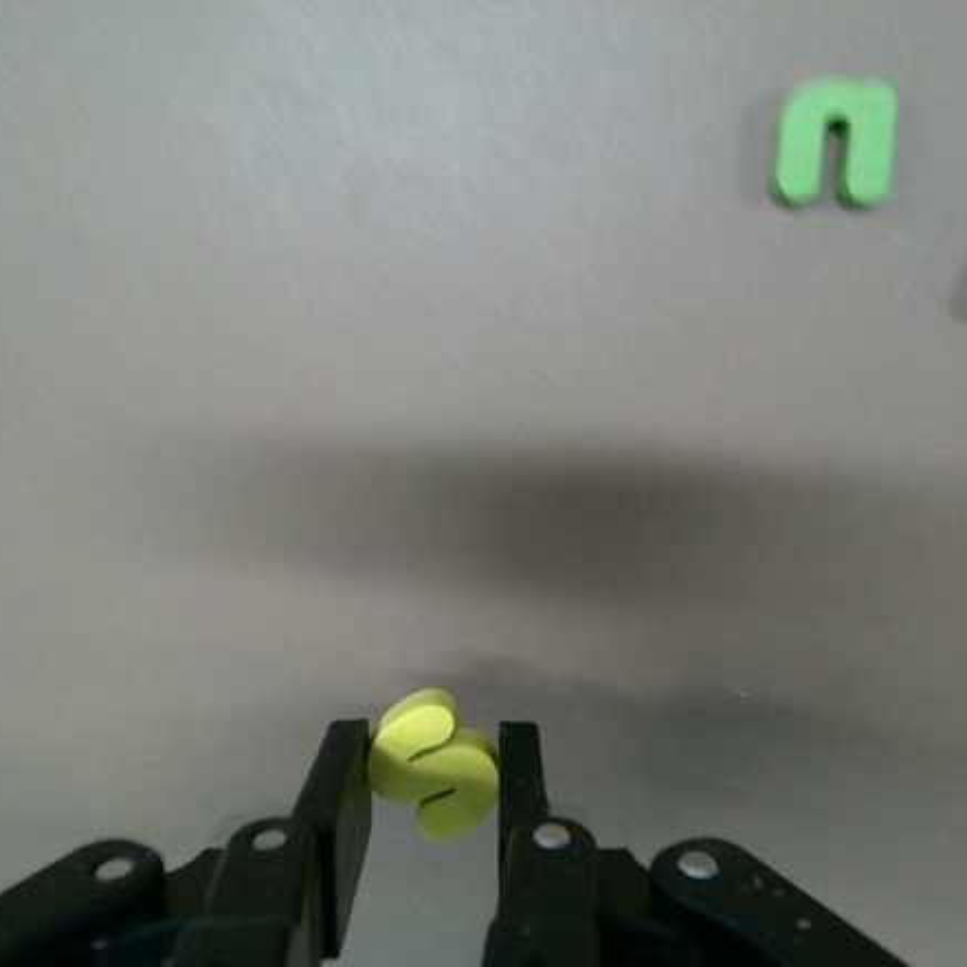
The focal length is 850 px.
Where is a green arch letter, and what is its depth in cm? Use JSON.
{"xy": [851, 108], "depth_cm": 17.6}
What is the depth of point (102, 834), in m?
0.22
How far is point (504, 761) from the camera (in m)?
0.14
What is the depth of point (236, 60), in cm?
18.4
